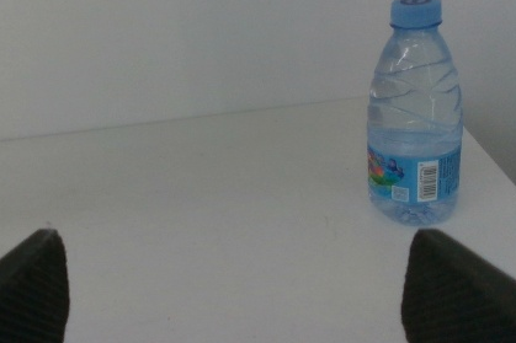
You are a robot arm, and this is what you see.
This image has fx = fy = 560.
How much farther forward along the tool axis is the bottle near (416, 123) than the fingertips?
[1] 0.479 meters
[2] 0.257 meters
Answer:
2
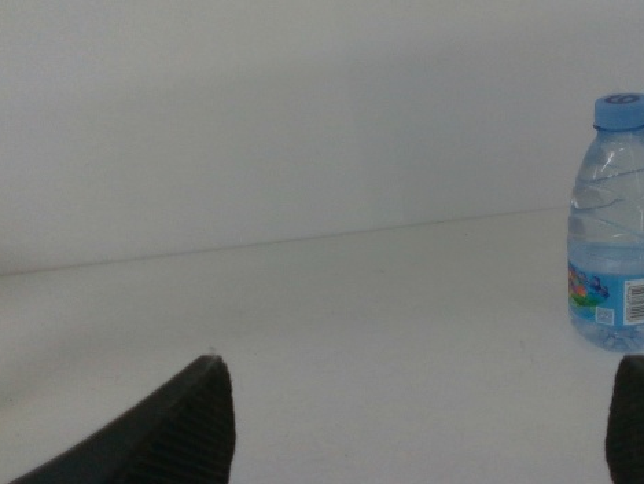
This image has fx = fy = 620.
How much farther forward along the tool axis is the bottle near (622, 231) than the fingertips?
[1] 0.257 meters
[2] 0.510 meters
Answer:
1
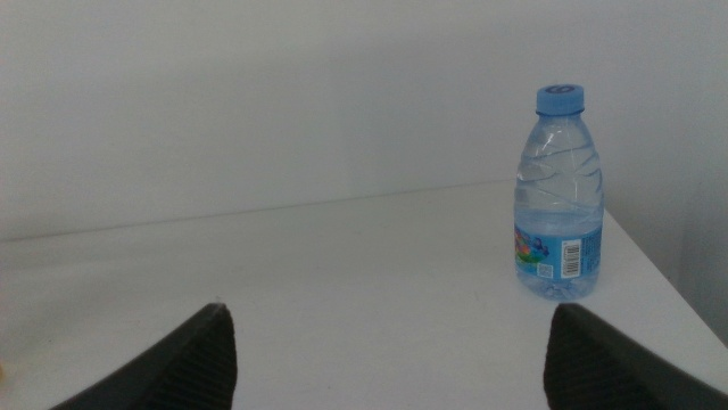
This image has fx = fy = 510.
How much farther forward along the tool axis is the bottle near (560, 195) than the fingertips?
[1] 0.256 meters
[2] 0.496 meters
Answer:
1
